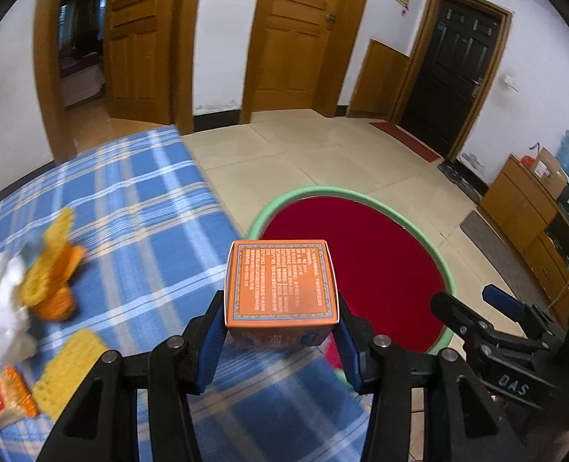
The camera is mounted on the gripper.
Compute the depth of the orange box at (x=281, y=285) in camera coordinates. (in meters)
0.101 m
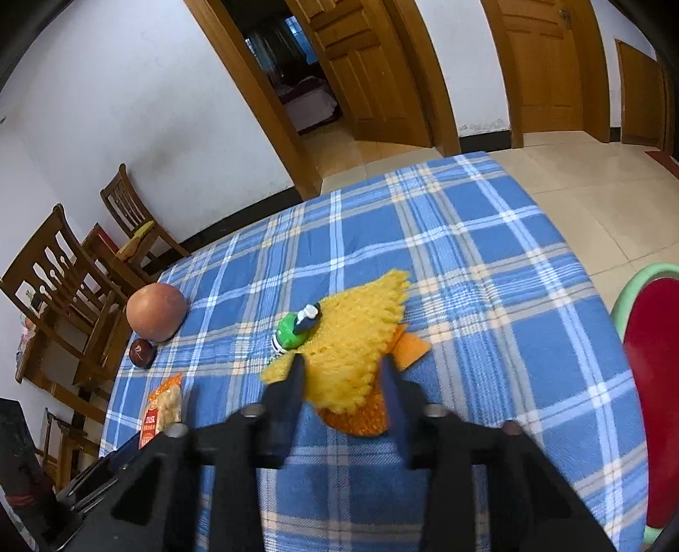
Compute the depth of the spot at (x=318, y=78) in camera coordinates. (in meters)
2.803 m
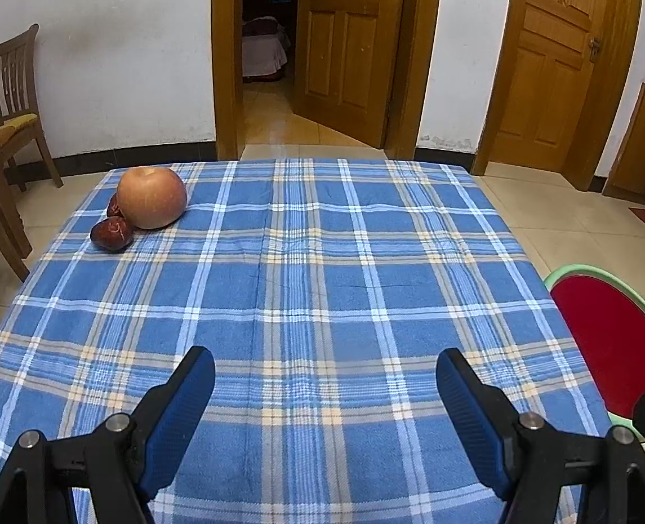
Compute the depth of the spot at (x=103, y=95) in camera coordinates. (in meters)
1.308 m
